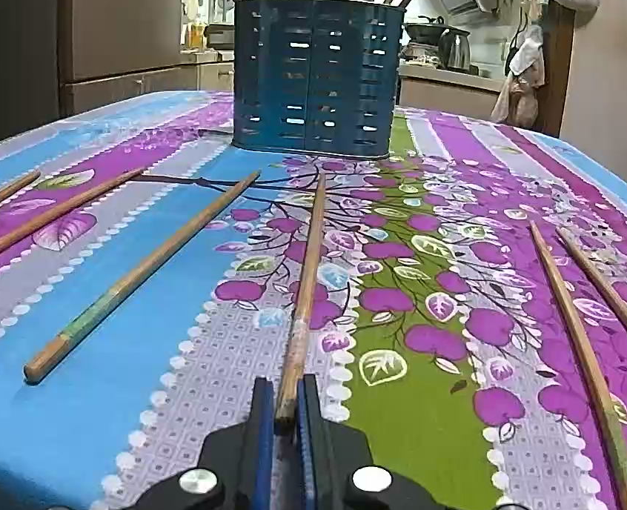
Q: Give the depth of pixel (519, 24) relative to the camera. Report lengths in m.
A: 1.717 m.
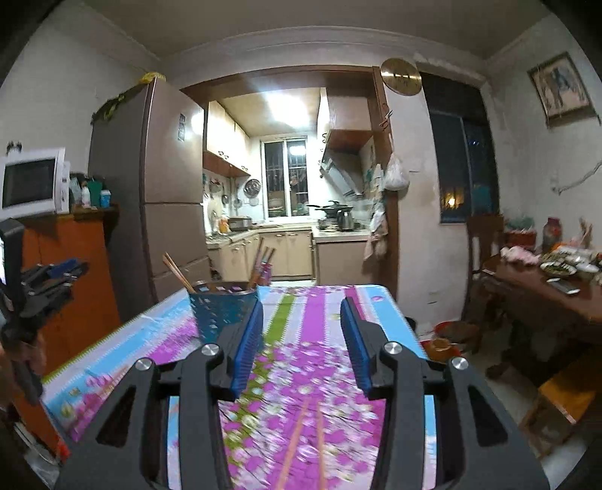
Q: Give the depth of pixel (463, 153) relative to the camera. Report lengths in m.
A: 1.497 m.
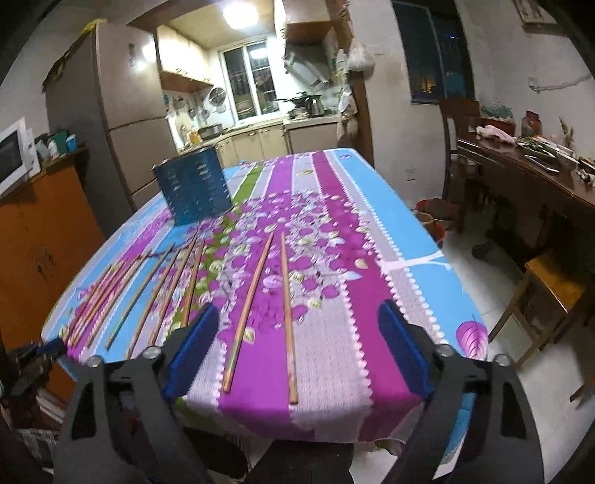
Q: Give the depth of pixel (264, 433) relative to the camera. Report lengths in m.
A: 0.148 m.
